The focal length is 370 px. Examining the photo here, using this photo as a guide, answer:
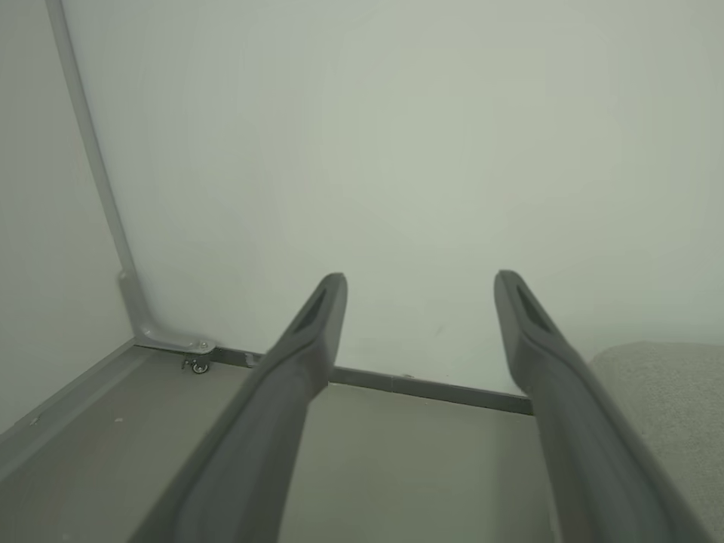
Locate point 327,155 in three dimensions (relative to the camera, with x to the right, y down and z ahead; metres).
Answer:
(-0.058, -0.207, 0.699)

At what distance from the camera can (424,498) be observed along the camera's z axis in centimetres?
63.2

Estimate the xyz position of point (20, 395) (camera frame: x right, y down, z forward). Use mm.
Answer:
(-654, 239, 752)

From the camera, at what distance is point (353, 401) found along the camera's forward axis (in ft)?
2.807

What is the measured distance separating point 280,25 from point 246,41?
0.073m

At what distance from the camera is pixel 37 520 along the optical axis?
0.639 m

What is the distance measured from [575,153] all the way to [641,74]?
0.123m

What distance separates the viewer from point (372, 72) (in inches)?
24.22

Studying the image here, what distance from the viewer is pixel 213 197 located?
0.827 metres

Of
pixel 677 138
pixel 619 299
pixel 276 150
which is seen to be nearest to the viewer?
pixel 677 138

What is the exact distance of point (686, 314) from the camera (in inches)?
22.48

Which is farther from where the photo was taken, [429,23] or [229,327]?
[229,327]

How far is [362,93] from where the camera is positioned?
0.633 meters

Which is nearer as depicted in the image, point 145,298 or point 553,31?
point 553,31

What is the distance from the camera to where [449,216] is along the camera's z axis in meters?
0.659

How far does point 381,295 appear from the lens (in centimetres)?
77.7

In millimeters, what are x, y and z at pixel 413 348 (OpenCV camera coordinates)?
(115, 167, 805)

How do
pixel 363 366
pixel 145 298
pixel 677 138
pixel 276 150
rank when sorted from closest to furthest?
pixel 677 138, pixel 276 150, pixel 363 366, pixel 145 298

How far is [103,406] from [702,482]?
1.076 meters

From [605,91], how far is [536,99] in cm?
9.2

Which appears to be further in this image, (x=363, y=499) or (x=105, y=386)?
(x=105, y=386)

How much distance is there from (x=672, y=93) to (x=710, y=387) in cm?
38.9

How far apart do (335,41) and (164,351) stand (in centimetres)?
88.3
